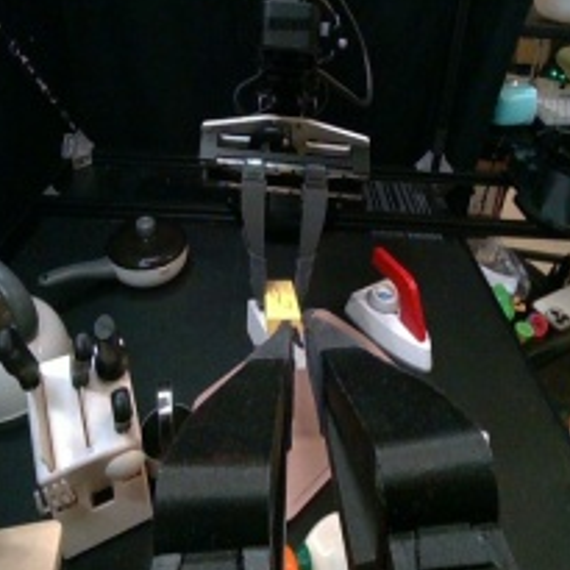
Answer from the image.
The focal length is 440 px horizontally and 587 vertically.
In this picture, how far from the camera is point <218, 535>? 71 mm
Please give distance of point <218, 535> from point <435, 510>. 35 mm
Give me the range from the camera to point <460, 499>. 71 mm
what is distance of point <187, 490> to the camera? 72 mm
